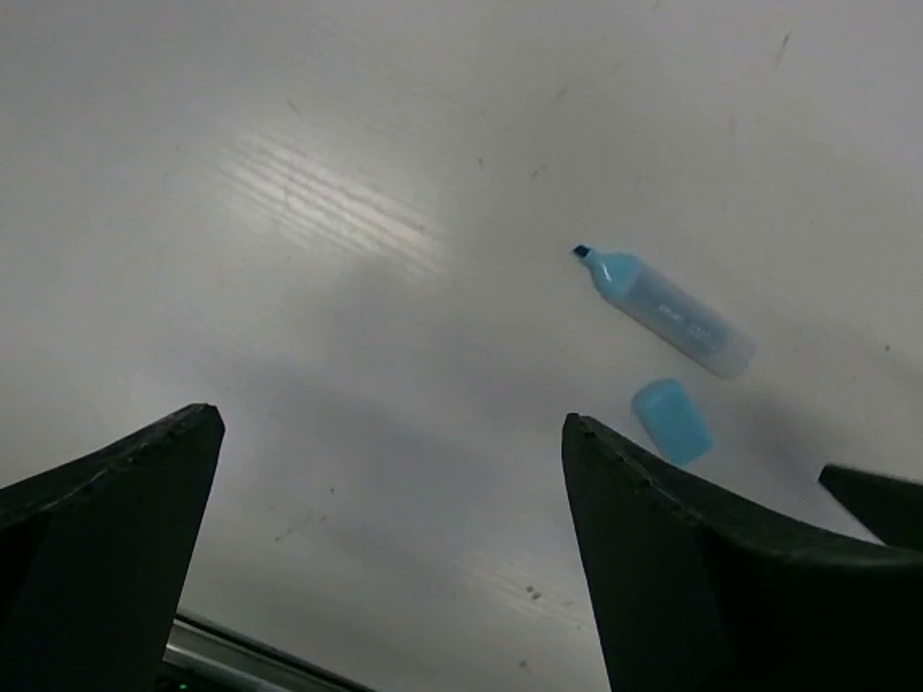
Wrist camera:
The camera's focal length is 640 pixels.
Would the light-blue marker make it through a 6 centimetres-wide passage? Reply YES or NO.
YES
